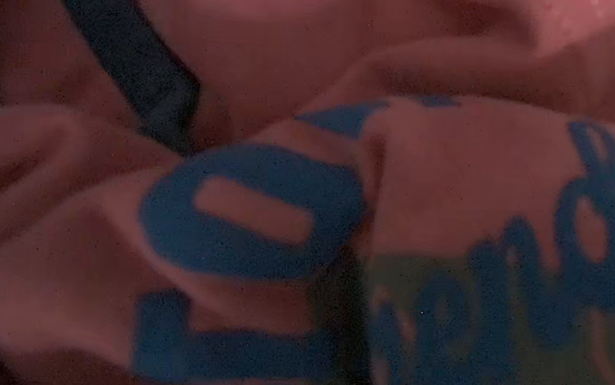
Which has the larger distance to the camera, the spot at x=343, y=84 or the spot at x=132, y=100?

the spot at x=132, y=100

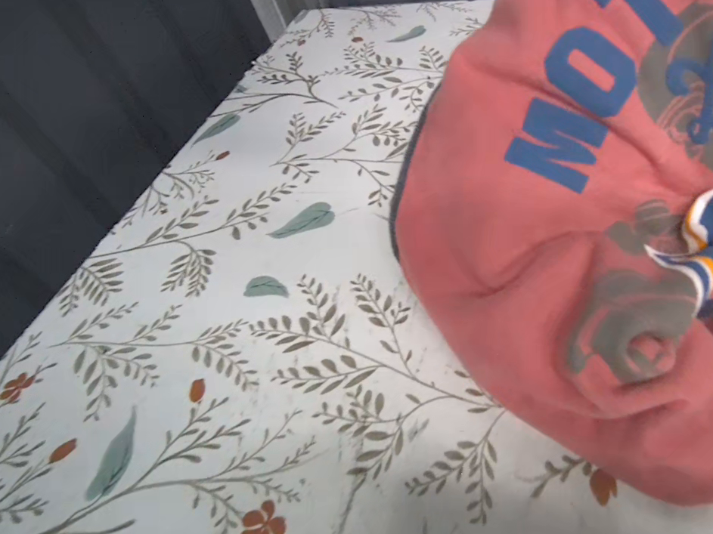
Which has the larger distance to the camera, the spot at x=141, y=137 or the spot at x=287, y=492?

the spot at x=141, y=137

